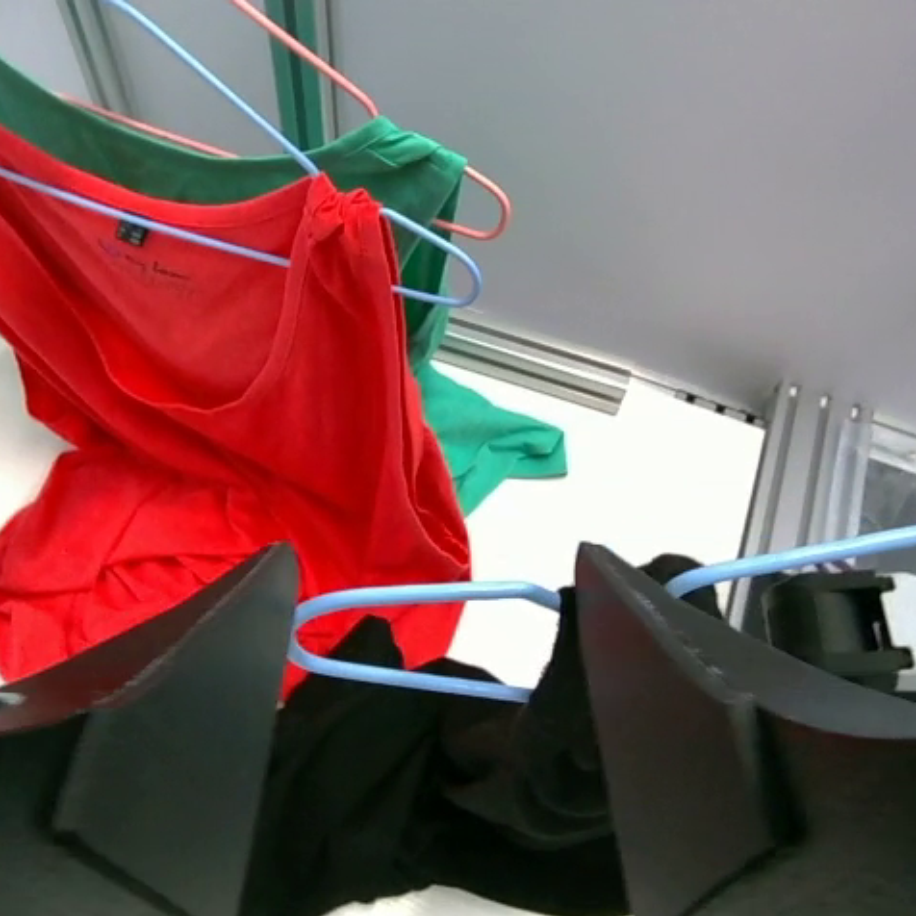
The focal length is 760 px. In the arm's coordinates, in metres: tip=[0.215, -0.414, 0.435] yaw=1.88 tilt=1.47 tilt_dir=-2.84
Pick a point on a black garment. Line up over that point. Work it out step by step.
Black garment: at (401, 789)
Going straight down, the gripper lands at: (419, 833)
Gap right in the picture ≈ -0.011 m
Gap up in the picture ≈ 0.025 m
Picture right, in the arm's axes = (cos(yaw), sin(yaw)) = (cos(1.88), sin(1.88)) = (-0.304, 0.953)
Picture up, in the arm's axes = (-sin(yaw), cos(yaw)) = (-0.953, -0.304)
Move = gap right * picture right + gap up * picture up = -0.011 * (-0.304, 0.953) + 0.025 * (-0.953, -0.304) = (-0.020, -0.018) m
New position = tip + move = (0.215, -0.414) + (-0.020, -0.018) = (0.195, -0.432) m
Length of the move = sqrt((-0.020)^2 + (-0.018)^2) = 0.027 m
Lined up already (within 0.02 m)? 0.027 >= 0.02, so no
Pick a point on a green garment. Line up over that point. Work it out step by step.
Green garment: at (412, 174)
Going straight down, the gripper lands at: (419, 833)
Gap right in the picture ≈ -0.008 m
Gap up in the picture ≈ 0.268 m
Picture right, in the arm's axes = (cos(yaw), sin(yaw)) = (cos(1.88), sin(1.88)) = (-0.304, 0.953)
Picture up, in the arm's axes = (-sin(yaw), cos(yaw)) = (-0.953, -0.304)
Move = gap right * picture right + gap up * picture up = -0.008 * (-0.304, 0.953) + 0.268 * (-0.953, -0.304) = (-0.253, -0.089) m
New position = tip + move = (0.215, -0.414) + (-0.253, -0.089) = (-0.038, -0.503) m
Length of the move = sqrt((-0.253)^2 + (-0.089)^2) = 0.268 m
Lined up already (within 0.02 m)? 0.268 >= 0.02, so no
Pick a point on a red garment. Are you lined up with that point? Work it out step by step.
Red garment: at (233, 395)
Going straight down, the gripper lands at: (419, 833)
Gap right in the picture ≈ -0.121 m
Gap up in the picture ≈ 0.237 m
Picture right, in the arm's axes = (cos(yaw), sin(yaw)) = (cos(1.88), sin(1.88)) = (-0.304, 0.953)
Picture up, in the arm's axes = (-sin(yaw), cos(yaw)) = (-0.953, -0.304)
Move = gap right * picture right + gap up * picture up = -0.121 * (-0.304, 0.953) + 0.237 * (-0.953, -0.304) = (-0.189, -0.187) m
New position = tip + move = (0.215, -0.414) + (-0.189, -0.187) = (0.026, -0.601) m
Length of the move = sqrt((-0.189)^2 + (-0.187)^2) = 0.266 m
Lined up (within 0.02 m)? 0.266 >= 0.02, so no
